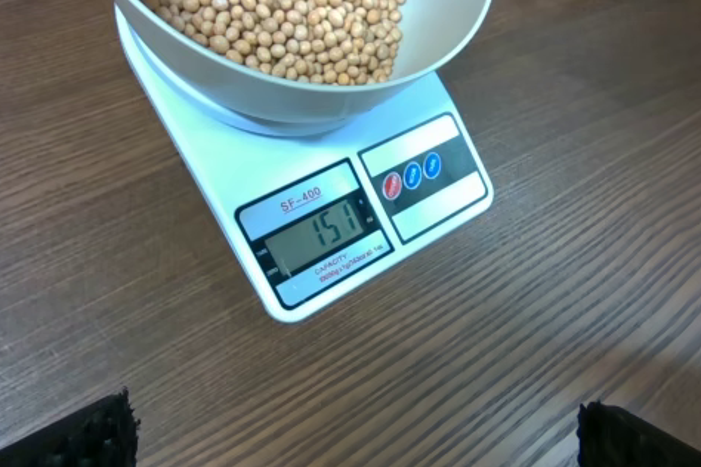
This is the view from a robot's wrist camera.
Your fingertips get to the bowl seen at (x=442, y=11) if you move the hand 0.035 m right, 0.077 m up and 0.184 m forward.
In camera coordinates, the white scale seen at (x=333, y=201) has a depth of 0.248 m.
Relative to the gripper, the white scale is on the left.
